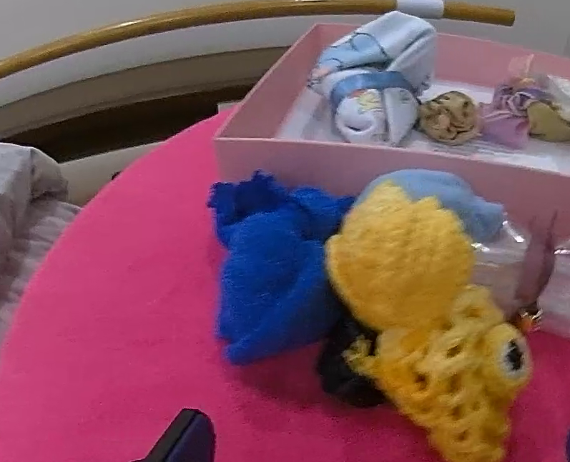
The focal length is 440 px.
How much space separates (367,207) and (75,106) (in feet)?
4.264

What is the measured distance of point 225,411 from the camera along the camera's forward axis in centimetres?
16.0

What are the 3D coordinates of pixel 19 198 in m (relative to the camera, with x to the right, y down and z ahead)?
(-0.326, -0.050, 0.473)

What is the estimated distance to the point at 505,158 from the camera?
0.273m

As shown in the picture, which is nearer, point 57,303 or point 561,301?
point 561,301

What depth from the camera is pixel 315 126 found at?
1.040 feet

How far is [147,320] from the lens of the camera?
199 mm

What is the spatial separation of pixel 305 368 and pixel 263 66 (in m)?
1.205

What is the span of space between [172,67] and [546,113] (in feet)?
4.117

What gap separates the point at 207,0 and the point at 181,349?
4.403ft

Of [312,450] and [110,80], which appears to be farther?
[110,80]

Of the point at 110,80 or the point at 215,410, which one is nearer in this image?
the point at 215,410

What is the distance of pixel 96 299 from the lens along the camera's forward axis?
0.698 feet

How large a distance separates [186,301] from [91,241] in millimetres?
87

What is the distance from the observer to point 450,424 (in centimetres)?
12.2

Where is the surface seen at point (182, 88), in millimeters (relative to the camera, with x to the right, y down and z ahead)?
(-294, -391, 1173)

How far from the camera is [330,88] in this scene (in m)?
0.289

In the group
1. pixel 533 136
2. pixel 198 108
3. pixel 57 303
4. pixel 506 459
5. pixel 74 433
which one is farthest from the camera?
pixel 198 108

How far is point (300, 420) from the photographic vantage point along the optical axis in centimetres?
15.3

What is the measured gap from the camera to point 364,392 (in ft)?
0.492

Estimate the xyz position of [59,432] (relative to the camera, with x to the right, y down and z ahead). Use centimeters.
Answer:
(-10.1, 7.8, 15.9)

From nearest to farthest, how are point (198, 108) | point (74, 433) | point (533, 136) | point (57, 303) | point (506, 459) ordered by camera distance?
point (506, 459), point (74, 433), point (57, 303), point (533, 136), point (198, 108)

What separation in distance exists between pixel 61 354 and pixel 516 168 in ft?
0.769
